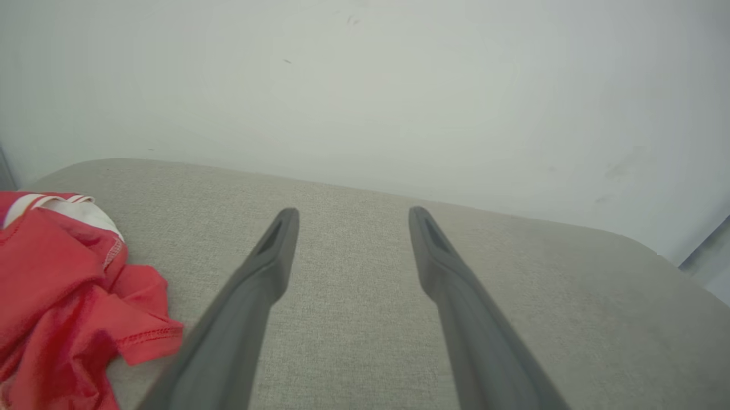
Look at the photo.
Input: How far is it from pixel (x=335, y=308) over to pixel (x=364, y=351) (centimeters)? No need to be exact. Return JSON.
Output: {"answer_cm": 5}
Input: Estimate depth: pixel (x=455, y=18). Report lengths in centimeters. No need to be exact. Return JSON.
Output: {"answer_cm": 51}
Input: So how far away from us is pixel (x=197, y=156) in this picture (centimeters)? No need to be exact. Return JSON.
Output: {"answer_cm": 60}
